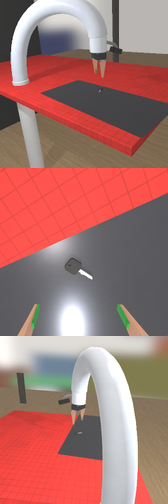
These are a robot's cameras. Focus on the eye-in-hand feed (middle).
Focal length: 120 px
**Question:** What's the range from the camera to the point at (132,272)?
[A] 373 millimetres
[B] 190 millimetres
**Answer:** [B] 190 millimetres

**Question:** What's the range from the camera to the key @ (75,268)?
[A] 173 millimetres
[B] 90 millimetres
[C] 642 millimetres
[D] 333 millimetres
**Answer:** [A] 173 millimetres

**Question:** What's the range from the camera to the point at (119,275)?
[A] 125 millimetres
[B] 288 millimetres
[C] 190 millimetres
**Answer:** [C] 190 millimetres

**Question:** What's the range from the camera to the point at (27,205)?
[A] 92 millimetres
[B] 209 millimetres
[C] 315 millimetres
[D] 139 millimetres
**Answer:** [D] 139 millimetres

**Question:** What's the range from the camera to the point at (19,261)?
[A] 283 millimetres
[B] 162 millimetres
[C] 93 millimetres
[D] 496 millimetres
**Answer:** [B] 162 millimetres

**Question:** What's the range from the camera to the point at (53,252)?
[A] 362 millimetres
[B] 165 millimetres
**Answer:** [B] 165 millimetres

